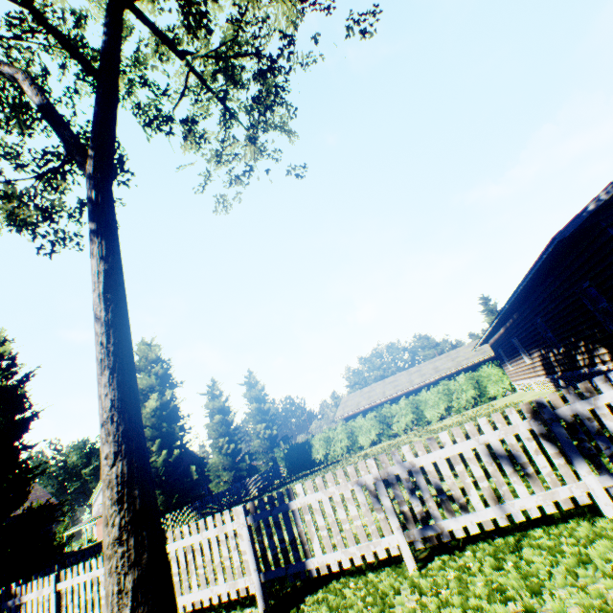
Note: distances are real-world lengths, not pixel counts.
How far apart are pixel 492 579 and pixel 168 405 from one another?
23486 millimetres

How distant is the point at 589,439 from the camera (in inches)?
262

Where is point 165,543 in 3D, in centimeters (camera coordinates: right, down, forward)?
(-196, 328, 424)

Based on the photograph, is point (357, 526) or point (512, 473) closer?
point (512, 473)

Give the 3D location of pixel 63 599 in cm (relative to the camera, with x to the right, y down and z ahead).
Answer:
(-501, 604, 632)

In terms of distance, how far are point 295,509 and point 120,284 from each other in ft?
16.3

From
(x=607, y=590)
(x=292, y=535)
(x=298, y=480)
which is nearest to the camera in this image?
(x=607, y=590)

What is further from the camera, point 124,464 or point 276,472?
point 276,472

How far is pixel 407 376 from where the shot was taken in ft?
111

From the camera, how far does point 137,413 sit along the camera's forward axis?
192 inches

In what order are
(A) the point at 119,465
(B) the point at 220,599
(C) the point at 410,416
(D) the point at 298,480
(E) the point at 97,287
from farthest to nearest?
1. (C) the point at 410,416
2. (D) the point at 298,480
3. (B) the point at 220,599
4. (E) the point at 97,287
5. (A) the point at 119,465

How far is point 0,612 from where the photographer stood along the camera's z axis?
6.94m

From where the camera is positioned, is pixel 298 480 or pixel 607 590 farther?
pixel 298 480

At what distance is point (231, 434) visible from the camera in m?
28.1

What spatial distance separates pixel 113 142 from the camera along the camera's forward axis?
680 cm

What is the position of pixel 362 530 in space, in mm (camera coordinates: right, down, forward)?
(829, 3309, 4535)

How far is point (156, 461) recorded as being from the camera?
21.0m

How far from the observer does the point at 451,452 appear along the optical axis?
4.32 metres

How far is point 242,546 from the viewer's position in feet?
16.9

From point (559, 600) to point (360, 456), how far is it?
2102 centimetres

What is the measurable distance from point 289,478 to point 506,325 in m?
21.5

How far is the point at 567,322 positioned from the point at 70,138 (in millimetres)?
16385

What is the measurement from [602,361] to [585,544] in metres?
10.3
